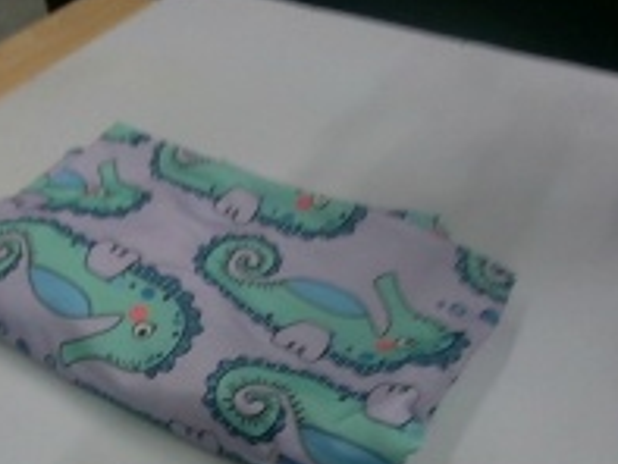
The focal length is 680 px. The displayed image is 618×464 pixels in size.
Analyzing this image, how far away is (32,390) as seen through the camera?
277 millimetres

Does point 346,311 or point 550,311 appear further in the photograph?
point 550,311

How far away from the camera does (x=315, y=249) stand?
1.047 feet

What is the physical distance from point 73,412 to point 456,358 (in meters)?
0.157

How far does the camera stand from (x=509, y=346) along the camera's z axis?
1.033 ft

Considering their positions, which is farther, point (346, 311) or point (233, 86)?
point (233, 86)

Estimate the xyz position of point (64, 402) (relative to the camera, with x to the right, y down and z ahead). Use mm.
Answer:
(-103, 72, 274)

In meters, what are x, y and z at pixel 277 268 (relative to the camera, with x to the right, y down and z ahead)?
(-0.015, 0.017, 0.311)

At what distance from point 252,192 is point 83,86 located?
19.7 centimetres

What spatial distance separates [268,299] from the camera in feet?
0.975

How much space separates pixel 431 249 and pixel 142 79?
26.6cm

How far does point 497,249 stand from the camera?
1.199ft

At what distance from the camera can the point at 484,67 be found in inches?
20.37

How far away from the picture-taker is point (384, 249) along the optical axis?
31.7cm

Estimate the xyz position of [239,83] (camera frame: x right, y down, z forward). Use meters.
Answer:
(-0.050, -0.104, 0.484)

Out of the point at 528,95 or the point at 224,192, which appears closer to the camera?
the point at 224,192

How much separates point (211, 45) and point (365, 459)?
0.381 meters

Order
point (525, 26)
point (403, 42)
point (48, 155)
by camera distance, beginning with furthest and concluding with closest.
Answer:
point (525, 26)
point (403, 42)
point (48, 155)

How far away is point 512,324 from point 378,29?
0.308 m

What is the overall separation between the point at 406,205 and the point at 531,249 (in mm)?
69

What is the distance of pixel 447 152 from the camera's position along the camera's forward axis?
43.2cm

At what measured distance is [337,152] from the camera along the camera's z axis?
426mm

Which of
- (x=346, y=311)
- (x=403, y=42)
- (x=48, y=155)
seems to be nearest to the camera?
(x=346, y=311)
